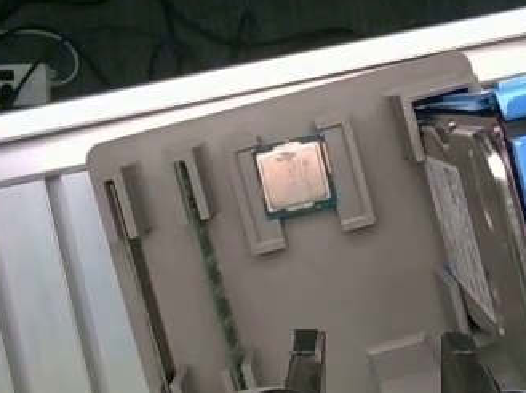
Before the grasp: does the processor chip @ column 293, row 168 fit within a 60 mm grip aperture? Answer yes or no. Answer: yes
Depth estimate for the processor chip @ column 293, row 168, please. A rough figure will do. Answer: 32 cm
